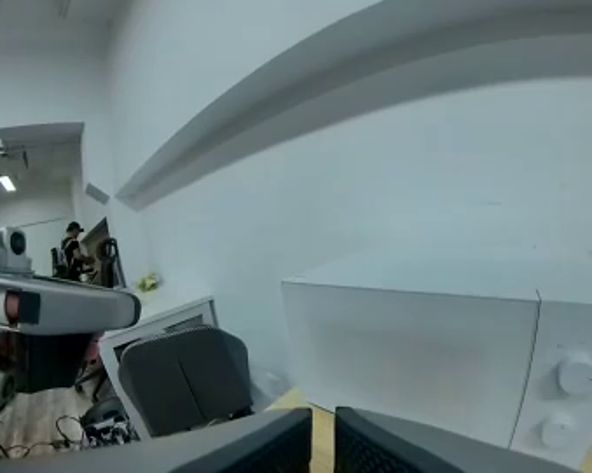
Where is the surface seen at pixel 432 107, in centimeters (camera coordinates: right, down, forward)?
(29.6, -30.2, 53.4)

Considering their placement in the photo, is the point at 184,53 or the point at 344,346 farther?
the point at 184,53

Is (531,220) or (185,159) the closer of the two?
(531,220)

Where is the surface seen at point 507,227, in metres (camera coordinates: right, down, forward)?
(0.426, -0.033, 0.444)

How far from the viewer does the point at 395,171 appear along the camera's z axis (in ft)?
2.005

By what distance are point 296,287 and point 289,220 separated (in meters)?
0.492

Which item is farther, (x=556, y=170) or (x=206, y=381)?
(x=206, y=381)

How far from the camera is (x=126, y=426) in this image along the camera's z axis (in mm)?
1139

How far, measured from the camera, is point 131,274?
6.751ft

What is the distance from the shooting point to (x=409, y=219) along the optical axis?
59.5 centimetres

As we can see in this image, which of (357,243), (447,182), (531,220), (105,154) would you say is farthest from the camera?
(105,154)

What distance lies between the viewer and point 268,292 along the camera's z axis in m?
1.003

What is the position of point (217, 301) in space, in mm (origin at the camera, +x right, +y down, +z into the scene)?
(-410, 323, 1314)

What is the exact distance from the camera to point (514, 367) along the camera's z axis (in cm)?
19.5

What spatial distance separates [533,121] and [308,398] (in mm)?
704

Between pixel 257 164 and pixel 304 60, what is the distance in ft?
1.312

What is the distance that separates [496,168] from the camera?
452mm

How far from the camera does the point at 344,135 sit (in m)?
0.702

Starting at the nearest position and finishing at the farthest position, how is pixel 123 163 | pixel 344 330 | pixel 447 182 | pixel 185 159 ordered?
pixel 344 330
pixel 447 182
pixel 185 159
pixel 123 163

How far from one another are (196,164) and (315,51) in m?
0.851

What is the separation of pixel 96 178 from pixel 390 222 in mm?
2316

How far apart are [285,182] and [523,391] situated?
2.656 ft

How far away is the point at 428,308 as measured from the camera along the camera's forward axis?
262mm
